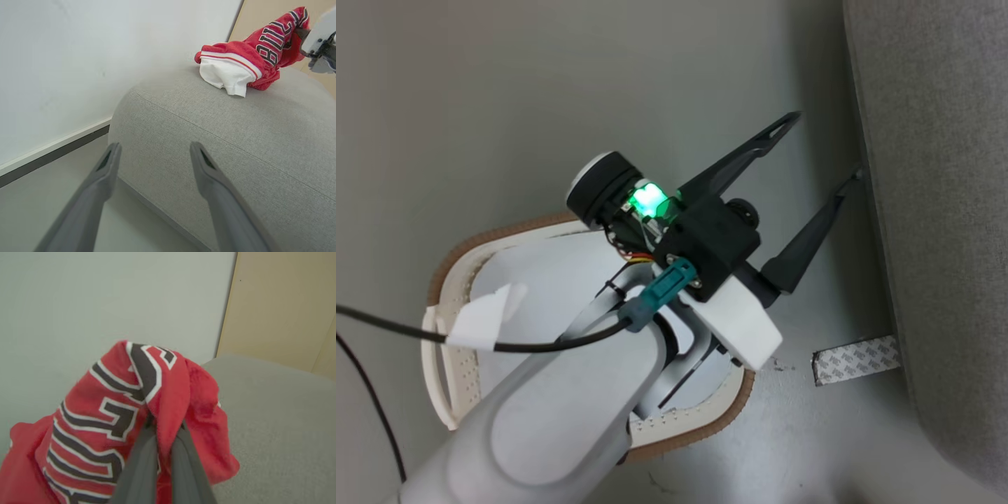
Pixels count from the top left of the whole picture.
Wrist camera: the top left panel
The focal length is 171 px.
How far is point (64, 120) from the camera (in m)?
0.542
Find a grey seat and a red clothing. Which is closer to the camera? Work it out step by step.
Grey seat: at (242, 147), depth ≈ 27.0 cm
Red clothing: at (242, 59), depth ≈ 34.6 cm
Comparison: 27.0 < 34.6
Answer: grey seat
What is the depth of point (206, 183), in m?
0.082
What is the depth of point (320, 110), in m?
0.365
